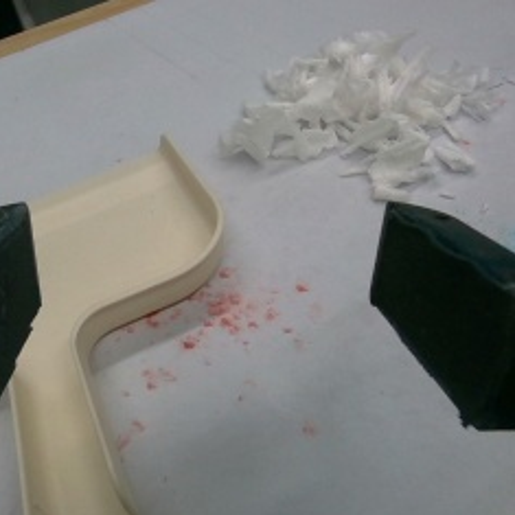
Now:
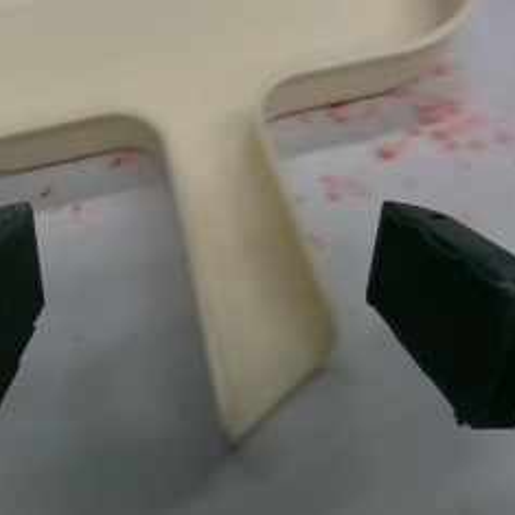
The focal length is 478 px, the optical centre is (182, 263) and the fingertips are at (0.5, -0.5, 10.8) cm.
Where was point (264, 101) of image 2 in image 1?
[77, 334]
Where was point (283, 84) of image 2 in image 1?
[94, 315]
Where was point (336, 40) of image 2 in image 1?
[150, 264]
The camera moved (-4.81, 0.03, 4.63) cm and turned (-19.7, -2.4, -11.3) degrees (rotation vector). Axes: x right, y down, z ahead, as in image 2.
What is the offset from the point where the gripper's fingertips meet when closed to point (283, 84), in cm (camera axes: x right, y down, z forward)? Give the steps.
Same point in image 1: (94, 315)
Lens distortion: small
With the camera's turn undone = (94, 315) rotated by (19.7, 2.4, 11.3) degrees = (120, 133)
Parallax in x = 120 - 283 = -163 px
Pixels from centre = 120 - 182 = -62 px
Depth = (focal length × move right - pixels from centre × move ahead) / parallax = (478 × (-4.81) - (-62) × 4.63) / (-163) = (-2299.18 - (-287.06)) / (-163) = -2012.12 / (-163) = 12.3 cm
Right of the camera = (x - centre x) × depth / focal length = (283 - 182) × 12.3 / 478 = 2.6 cm
Down from the camera = (y - centre y) × depth / focal length = (84 - 263) × 12.3 / 478 = -4.6 cm
Offset = (right, down, depth) - fingertips = (2.6, -4.6, 12.3) - (0.5, -0.5, 10.8) = (2.1, -4.1, 1.5) cm
Would the fingertips close on that exact spot? no
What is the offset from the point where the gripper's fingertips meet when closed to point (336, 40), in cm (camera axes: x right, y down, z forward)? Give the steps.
Same point in image 1: (150, 264)
Lens distortion: small
With the camera's turn undone = (150, 264) rotated by (19.7, 2.4, 11.3) degrees = (186, 89)
Parallax in x = 186 - 336 = -150 px
Pixels from centre = 186 - 182 = 4 px
Depth = (focal length × move right - pixels from centre × move ahead) / parallax = (478 × (-4.81) - 4 × 4.63) / (-150) = (-2299.18 - 18.52) / (-150) = -2317.7 / (-150) = 15.5 cm
Right of the camera = (x - centre x) × depth / focal length = (336 - 182) × 15.5 / 478 = 5.0 cm
Down from the camera = (y - centre y) × depth / focal length = (40 - 263) × 15.5 / 478 = -7.2 cm
Offset = (right, down, depth) - fingertips = (5.0, -7.2, 15.5) - (0.5, -0.5, 10.8) = (4.5, -6.7, 4.7) cm
Would the fingertips close on that exact spot? no
